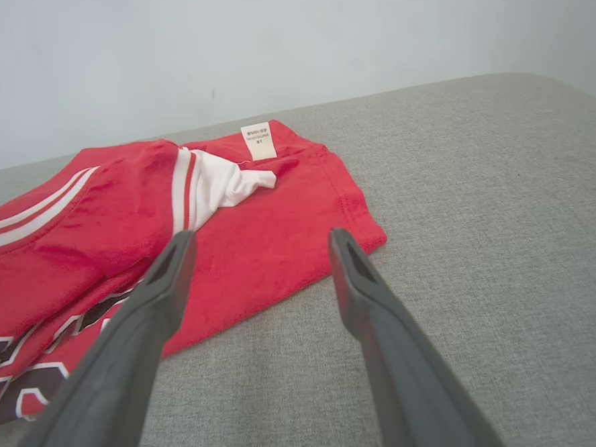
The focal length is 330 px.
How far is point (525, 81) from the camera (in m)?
0.387
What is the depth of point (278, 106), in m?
0.592
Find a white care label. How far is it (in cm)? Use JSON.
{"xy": [256, 132], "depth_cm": 28.7}
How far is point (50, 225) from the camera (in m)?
0.205
